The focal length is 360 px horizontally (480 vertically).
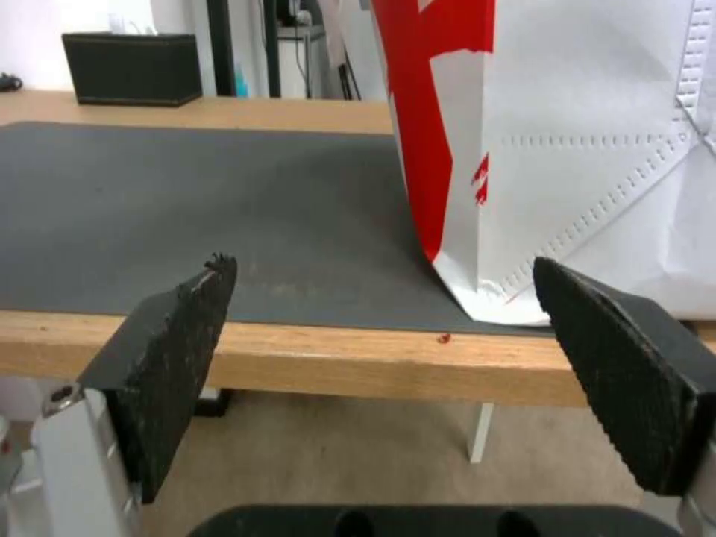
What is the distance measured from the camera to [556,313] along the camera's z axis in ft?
0.381

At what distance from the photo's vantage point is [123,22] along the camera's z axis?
72.7 cm

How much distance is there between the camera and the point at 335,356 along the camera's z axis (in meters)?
0.244

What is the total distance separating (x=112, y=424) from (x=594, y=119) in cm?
24.7

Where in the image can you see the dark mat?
(186,202)

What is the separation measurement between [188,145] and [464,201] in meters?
0.431

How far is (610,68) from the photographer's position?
0.200 meters

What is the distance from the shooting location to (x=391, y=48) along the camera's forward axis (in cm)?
25.7

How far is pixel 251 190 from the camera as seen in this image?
40.8 centimetres

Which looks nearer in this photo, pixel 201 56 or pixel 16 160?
pixel 16 160

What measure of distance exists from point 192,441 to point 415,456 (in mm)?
682

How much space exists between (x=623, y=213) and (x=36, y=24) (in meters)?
1.083

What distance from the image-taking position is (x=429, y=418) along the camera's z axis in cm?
116.7

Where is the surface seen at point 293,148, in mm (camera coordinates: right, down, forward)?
(-95, -127, 519)

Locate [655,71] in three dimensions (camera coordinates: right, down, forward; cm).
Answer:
(16.3, -8.0, 19.8)

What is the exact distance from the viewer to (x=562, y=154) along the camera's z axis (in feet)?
0.711

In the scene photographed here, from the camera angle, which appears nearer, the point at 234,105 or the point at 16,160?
the point at 16,160

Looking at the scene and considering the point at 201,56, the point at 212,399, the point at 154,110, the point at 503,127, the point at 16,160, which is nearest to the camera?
the point at 503,127
